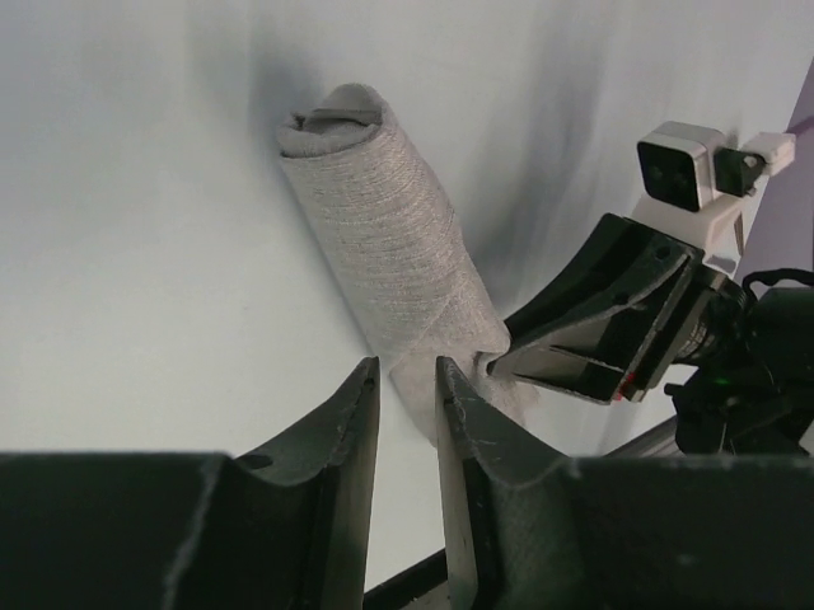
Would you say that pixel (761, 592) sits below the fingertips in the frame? yes
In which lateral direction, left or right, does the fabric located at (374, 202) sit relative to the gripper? left
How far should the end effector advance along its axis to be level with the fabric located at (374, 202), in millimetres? about 77 millimetres
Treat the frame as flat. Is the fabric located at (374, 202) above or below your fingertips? above
